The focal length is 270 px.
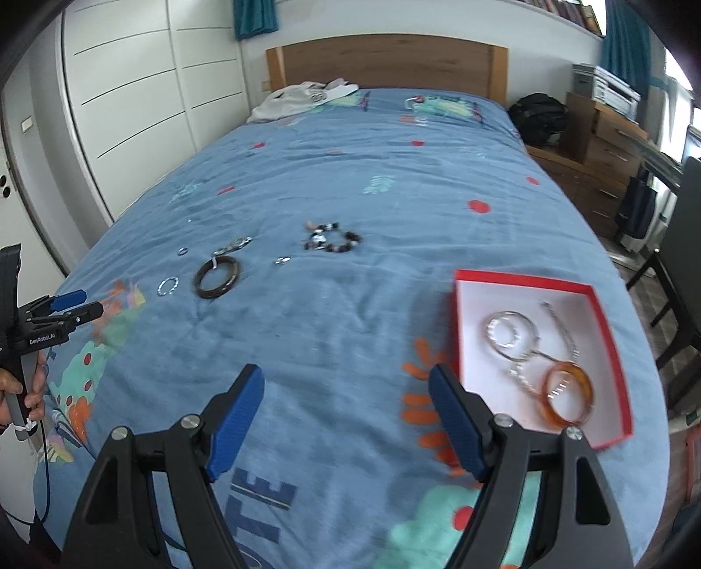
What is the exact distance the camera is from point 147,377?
256 mm

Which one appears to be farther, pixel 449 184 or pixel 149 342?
pixel 449 184

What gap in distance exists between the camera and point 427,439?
0.642ft

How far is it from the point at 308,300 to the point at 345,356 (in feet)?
0.274

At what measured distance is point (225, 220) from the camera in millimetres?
453

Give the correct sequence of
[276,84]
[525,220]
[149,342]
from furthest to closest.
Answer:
[276,84]
[525,220]
[149,342]

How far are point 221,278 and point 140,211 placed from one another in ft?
1.759

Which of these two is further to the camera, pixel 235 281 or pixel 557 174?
pixel 557 174

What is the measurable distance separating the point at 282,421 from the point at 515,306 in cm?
28.1

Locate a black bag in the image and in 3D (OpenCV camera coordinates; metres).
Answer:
[542, 115], at (1.049, -0.960, 0.906)

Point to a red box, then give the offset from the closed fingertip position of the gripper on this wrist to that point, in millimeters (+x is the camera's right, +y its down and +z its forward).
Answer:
(540, 321), offset (228, -5, 127)

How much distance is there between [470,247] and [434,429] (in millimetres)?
255

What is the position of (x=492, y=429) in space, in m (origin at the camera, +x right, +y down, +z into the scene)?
(0.045, 0.041, 0.066)

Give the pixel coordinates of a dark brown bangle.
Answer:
[218, 276]

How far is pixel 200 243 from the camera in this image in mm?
414

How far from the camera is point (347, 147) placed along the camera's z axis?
0.669 meters

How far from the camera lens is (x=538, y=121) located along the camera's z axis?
0.932 metres

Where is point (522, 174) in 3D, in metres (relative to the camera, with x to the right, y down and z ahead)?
(0.475, -0.325, 0.559)

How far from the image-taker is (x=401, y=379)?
233 millimetres

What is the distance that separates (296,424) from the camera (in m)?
0.214

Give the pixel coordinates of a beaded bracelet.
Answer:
(333, 240)

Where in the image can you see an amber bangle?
(568, 399)
